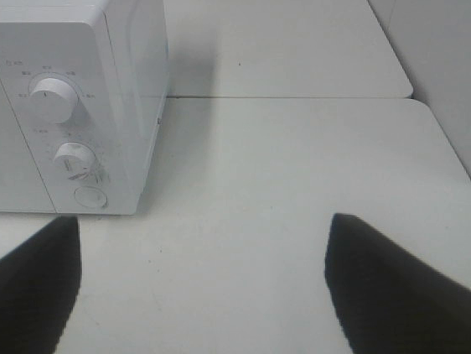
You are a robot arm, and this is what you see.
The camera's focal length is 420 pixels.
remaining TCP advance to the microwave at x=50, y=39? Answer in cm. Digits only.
23.5
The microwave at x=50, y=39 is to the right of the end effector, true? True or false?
False
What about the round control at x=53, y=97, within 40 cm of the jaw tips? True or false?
True
